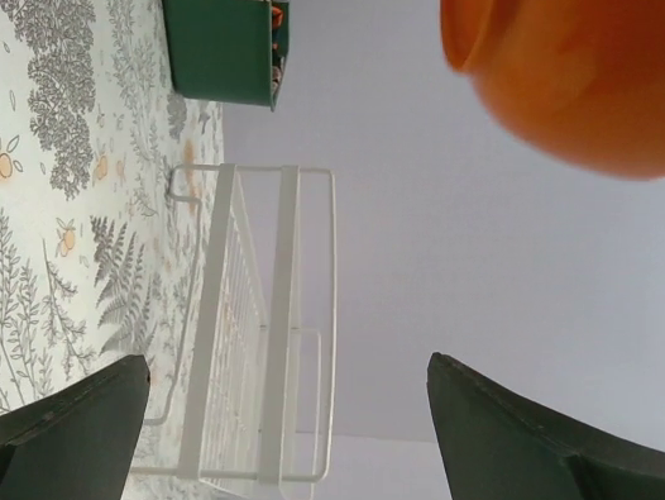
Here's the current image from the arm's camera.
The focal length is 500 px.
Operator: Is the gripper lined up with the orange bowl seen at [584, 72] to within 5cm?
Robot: no
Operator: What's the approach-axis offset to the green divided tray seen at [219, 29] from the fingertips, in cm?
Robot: ~32cm
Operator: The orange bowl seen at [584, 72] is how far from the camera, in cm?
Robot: ~12cm
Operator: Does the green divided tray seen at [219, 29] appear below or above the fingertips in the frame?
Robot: above
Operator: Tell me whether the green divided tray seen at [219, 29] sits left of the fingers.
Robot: yes
